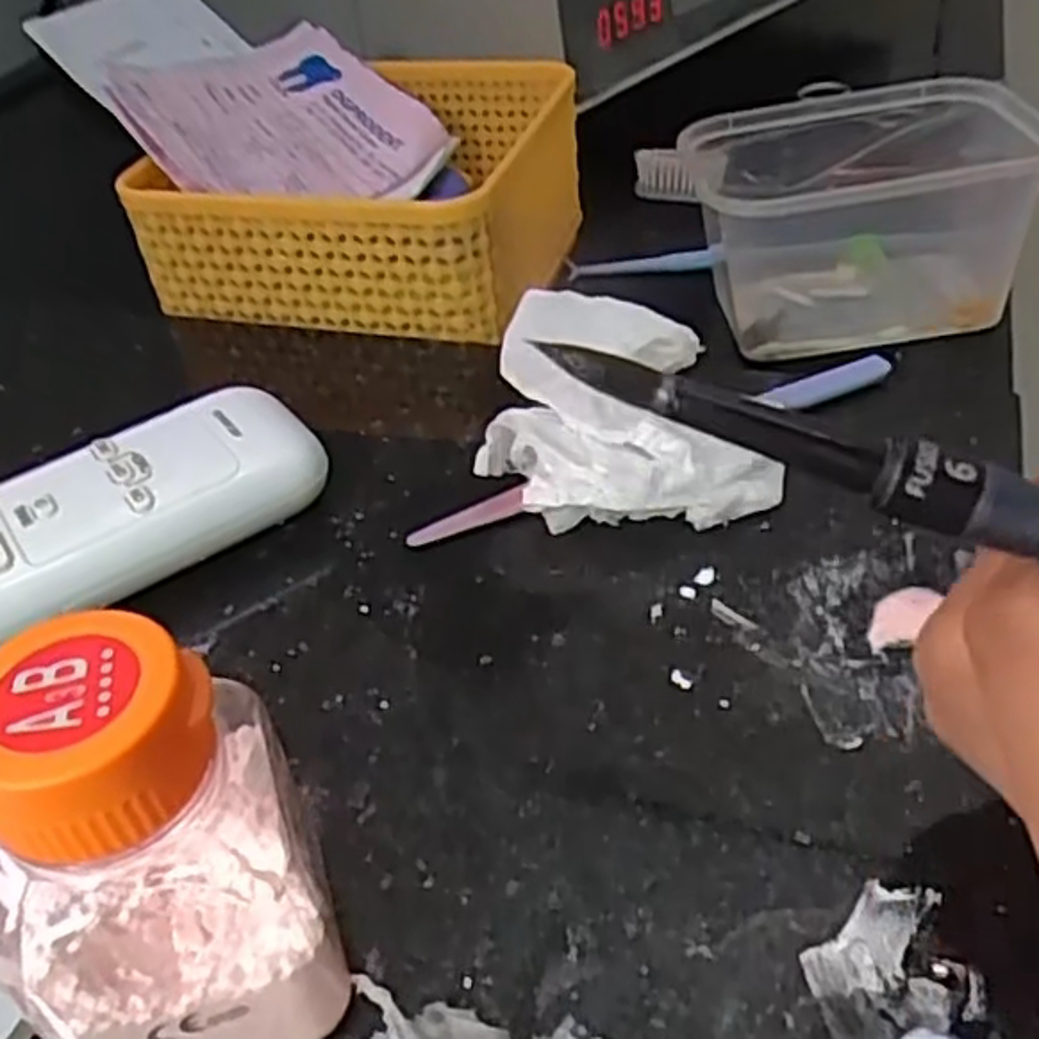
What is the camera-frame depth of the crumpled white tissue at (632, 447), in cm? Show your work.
Edges: (474, 469), (786, 469)
Physical size across the line of sight ≈ 7.5 cm
Size in the image = 786 − 474 = 312 px
Focal length ≈ 1040 px
Depth = focal length × physical size ÷ size in the image = 1040 × 7.5 ÷ 312 = 25.0 cm
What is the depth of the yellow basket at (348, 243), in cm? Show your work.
Edges: (116, 195), (580, 195)
Physical size across the line of sight ≈ 16.9 cm
Size in the image = 580 − 116 = 464 px
Depth = focal length × physical size ÷ size in the image = 1040 × 16.9 ÷ 464 = 37.9 cm
